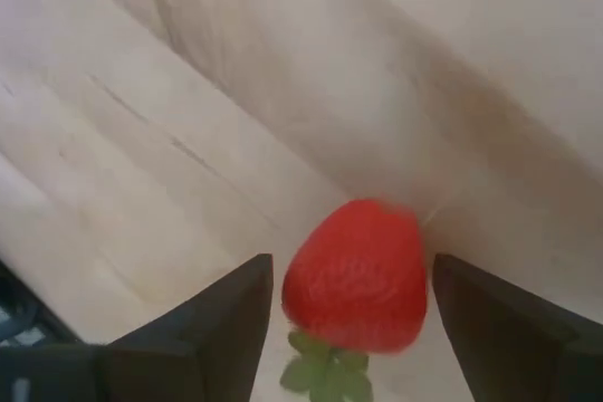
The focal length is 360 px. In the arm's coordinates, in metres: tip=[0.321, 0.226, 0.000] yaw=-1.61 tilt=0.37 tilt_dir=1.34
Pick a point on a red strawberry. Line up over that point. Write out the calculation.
Red strawberry: at (355, 274)
Going straight down, the gripper lands at: (358, 265)
Offset right in the picture ≈ 0.003 m
Offset up in the picture ≈ 0.005 m (measured in the arm's xy plane; from this camera angle, the point appears below the landing spot)
Picture right, in the arm's axes = (cos(yaw), sin(yaw)) = (cos(-1.61), sin(-1.61)) = (-0.039, -0.999)
Picture up, in the arm's axes = (-sin(yaw), cos(yaw)) = (0.999, -0.039)
Move = offset right * picture right + offset up * picture up = 0.003 * (-0.039, -0.999) + 0.005 * (0.999, -0.039) = (0.005, -0.003) m
Target = tip + move = (0.321, 0.226) + (0.005, -0.003) = (0.326, 0.223) m
Distance to move = sqrt(0.005^2 + (-0.003)^2) = 0.006 m
Lined up before moving (within 0.02 m)? 0.006 < 0.02, so yes
